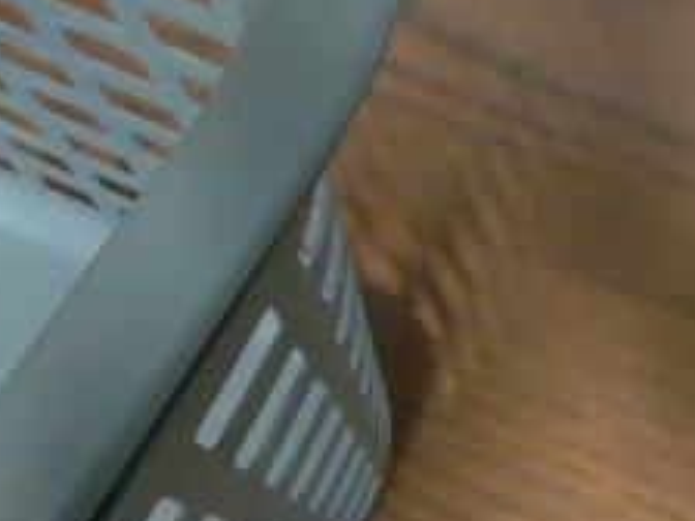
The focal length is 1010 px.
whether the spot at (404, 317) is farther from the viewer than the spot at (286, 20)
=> yes
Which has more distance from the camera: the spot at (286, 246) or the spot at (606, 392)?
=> the spot at (606, 392)
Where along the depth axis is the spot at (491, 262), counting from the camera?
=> 416 mm
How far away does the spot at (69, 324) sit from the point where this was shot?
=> 145 mm
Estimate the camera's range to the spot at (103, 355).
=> 142 mm
